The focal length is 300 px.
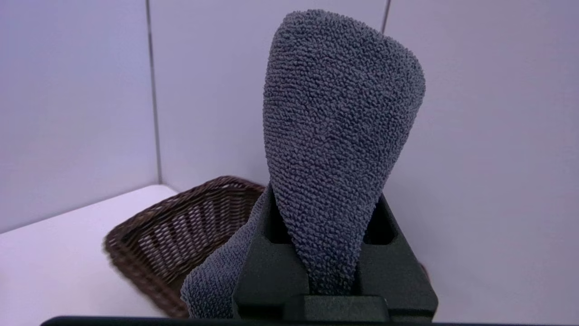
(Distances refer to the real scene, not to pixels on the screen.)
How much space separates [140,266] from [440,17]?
1.128ft

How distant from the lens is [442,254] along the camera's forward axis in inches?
11.78

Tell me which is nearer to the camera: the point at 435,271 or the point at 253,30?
the point at 435,271

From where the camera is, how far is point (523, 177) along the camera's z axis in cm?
24.0

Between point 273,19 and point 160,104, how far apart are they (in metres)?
0.286

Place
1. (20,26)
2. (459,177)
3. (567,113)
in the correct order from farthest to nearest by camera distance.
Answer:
(20,26) > (459,177) > (567,113)

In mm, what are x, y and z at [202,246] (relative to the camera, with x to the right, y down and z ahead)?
(-122, 109, 402)

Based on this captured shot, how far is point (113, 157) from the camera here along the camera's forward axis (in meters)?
0.498

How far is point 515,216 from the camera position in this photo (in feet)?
0.822

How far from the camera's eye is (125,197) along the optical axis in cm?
55.2

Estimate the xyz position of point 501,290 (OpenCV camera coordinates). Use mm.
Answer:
(197, 116, 275)

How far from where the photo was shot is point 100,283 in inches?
14.45

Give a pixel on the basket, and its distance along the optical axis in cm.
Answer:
(171, 227), 35.7 cm

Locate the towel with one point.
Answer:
(334, 135)

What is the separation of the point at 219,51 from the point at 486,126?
0.336 metres

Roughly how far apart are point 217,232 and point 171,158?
21.5 cm

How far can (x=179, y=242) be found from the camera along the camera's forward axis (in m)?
0.370

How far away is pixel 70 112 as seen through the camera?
1.407ft

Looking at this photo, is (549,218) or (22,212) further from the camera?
(22,212)
